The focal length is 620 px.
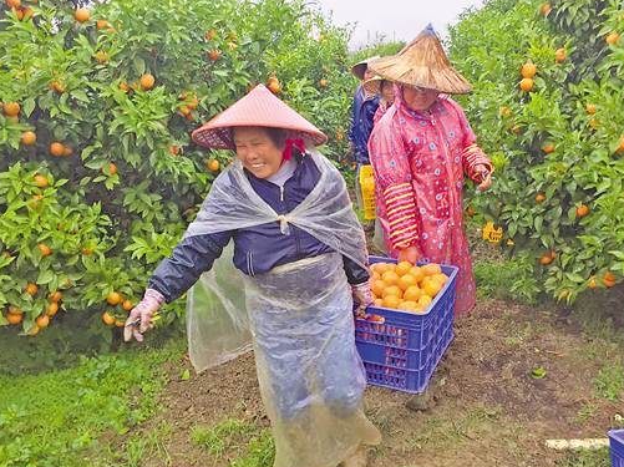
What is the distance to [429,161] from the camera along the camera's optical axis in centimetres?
341

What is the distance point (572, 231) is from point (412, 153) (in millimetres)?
1399

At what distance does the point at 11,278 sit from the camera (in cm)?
382

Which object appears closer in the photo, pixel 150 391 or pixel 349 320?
pixel 349 320

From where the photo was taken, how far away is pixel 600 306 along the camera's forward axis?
4197mm

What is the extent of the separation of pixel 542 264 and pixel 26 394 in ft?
11.4

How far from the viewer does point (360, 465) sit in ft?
9.85

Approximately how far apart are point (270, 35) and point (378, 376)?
298 cm

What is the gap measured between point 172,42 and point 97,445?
2471 mm

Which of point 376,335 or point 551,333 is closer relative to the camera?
point 376,335

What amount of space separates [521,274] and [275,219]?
8.95ft

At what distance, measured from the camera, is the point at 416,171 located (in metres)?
3.44

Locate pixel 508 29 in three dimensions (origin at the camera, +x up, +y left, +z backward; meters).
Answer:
(1.72, -1.66, -5.14)

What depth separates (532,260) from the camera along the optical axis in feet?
14.0

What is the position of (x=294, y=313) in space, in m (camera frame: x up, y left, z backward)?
(-0.33, 0.07, -2.60)

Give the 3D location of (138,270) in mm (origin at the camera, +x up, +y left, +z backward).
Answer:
(-244, 1136, -4149)

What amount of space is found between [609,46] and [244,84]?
2.44 meters

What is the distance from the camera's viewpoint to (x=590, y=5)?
392 cm

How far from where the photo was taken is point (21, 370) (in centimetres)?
423

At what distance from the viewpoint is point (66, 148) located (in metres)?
3.99
